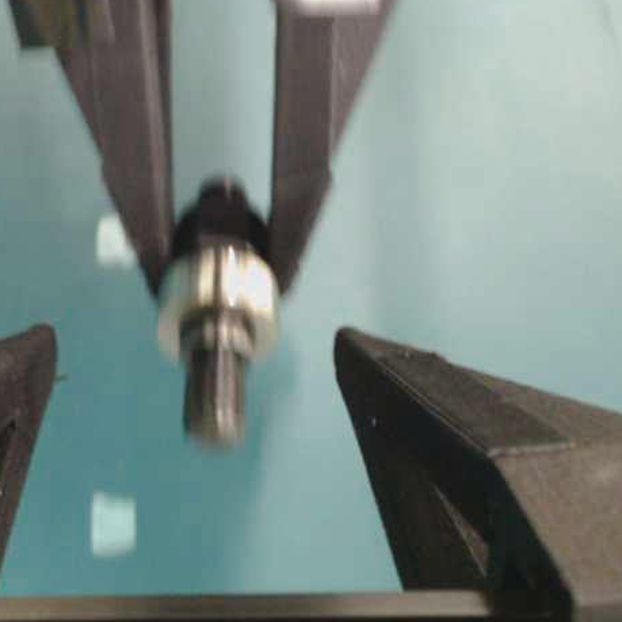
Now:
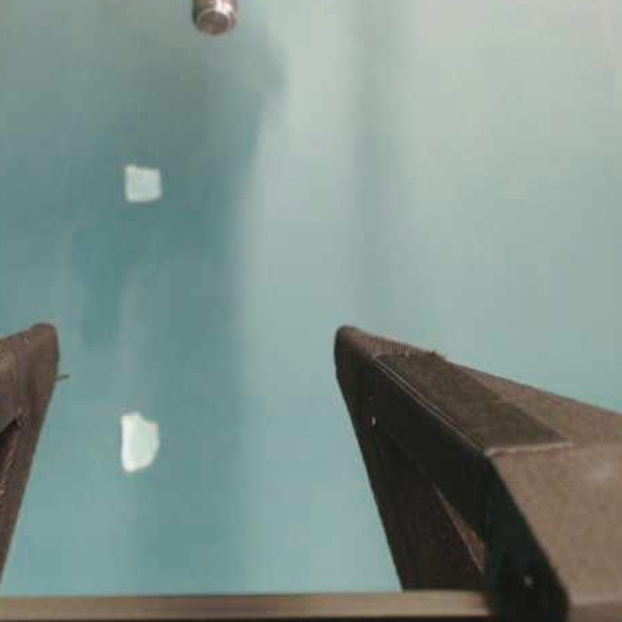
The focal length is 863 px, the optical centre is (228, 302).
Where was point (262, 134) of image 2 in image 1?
[273, 483]
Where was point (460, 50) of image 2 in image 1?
[526, 354]
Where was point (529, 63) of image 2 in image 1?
[615, 370]
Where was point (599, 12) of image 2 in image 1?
out of view
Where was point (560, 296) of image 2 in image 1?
out of view
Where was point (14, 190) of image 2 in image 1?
out of view
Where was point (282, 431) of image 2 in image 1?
out of view
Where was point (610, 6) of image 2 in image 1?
out of view
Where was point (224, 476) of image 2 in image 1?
out of view
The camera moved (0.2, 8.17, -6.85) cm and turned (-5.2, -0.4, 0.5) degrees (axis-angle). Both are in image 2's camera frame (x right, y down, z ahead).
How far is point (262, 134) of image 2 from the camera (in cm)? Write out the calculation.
In image 1: (273, 483)
Lens distortion: small
Without the rotation = (273, 483) rotated by (5.2, 0.4, -0.5) degrees = (280, 402)
Parallax in y = 402 − 134 = 268 px
Pixels from centre = 402 − 302 = 100 px
Depth = (focal length × move down − pixels from centre × move ahead) ÷ parallax = (863 × 8.17 − 100 × (-6.85)) ÷ 268 = (7050.71 − (-685)) ÷ 268 = 7735.71 ÷ 268 = 28.9 cm
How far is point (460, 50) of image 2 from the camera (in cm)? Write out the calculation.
In image 1: (526, 354)
Lens distortion: small
Without the rotation = (526, 354) rotated by (5.2, 0.4, -0.5) degrees = (532, 273)
Parallax in y = 273 − 50 = 223 px
Pixels from centre = 273 − 302 = -29 px
Depth = (focal length × move down − pixels from centre × move ahead) ÷ parallax = (863 × 8.17 − (-29) × (-6.85)) ÷ 223 = (7050.71 − 198.65) ÷ 223 = 6852.06 ÷ 223 = 30.7 cm
